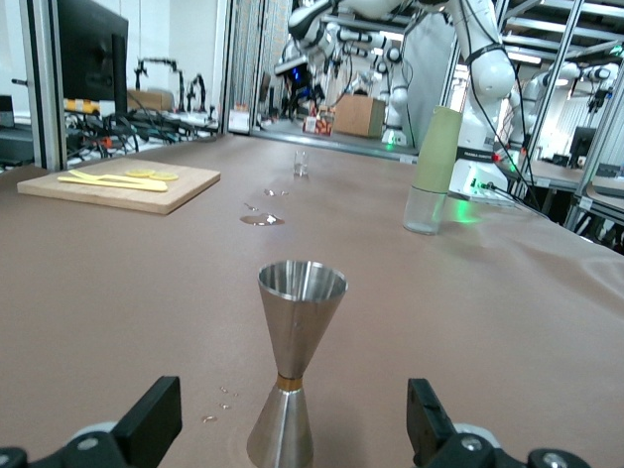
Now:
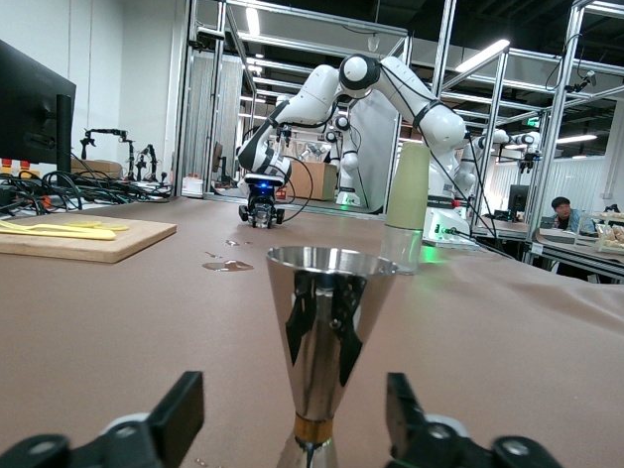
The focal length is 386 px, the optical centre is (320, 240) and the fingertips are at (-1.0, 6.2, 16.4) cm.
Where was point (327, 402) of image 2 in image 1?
[297, 368]
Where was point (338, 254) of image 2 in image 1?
[309, 275]
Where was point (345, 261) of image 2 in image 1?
[313, 283]
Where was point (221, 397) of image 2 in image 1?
[242, 344]
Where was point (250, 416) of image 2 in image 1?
[261, 360]
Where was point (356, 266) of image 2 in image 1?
[320, 287]
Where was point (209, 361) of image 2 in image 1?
[236, 314]
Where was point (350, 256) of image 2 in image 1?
[317, 276]
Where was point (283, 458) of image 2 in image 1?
[269, 398]
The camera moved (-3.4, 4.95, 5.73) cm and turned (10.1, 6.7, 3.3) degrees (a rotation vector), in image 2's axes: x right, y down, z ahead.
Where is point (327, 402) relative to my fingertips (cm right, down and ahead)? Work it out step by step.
In image 1: (297, 368)
Lens distortion: small
Corrected for the turn = (297, 368) rotated by (-10.1, -6.7, -3.3) degrees = (258, 454)
Parallax in x = 258 - 327 = -69 px
Pixels from centre = 258 - 320 = -62 px
Depth = (focal length * move right - pixels from centre * move ahead) / parallax = (386 * (-3.4) - (-62) * 5.73) / (-69) = (-1312.4 - (-355.26)) / (-69) = -957.14 / (-69) = 13.9 cm
Right of the camera = (x - centre x) * depth / focal length = (327 - 320) * 13.9 / 386 = 0.3 cm
Down from the camera = (y - centre y) * depth / focal length = (402 - 240) * 13.9 / 386 = 5.8 cm
Offset = (right, down, depth) - fingertips = (0.3, 5.8, 13.9) - (-1.0, 6.2, 16.4) = (1.3, -0.4, -2.5) cm
Would closing now pinch that exact spot? maybe
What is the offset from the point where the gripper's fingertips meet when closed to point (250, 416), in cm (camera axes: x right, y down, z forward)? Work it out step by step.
In image 1: (261, 360)
Lens distortion: small
Corrected for the turn = (261, 360) rotated by (-10.1, -6.7, -3.3) degrees = (217, 449)
Parallax in x = 217 - 250 = -33 px
Pixels from centre = 217 - 320 = -103 px
Depth = (focal length * move right - pixels from centre * move ahead) / parallax = (386 * (-3.4) - (-103) * 5.73) / (-33) = (-1312.4 - (-590.19)) / (-33) = -722.21 / (-33) = 21.9 cm
Right of the camera ~ -4.0 cm
Down from the camera ~ 10.1 cm
Offset = (right, down, depth) - fingertips = (-4.0, 10.1, 21.9) - (-1.0, 6.2, 16.4) = (-3.0, 3.9, 5.5) cm
Would closing now pinch that exact spot? no
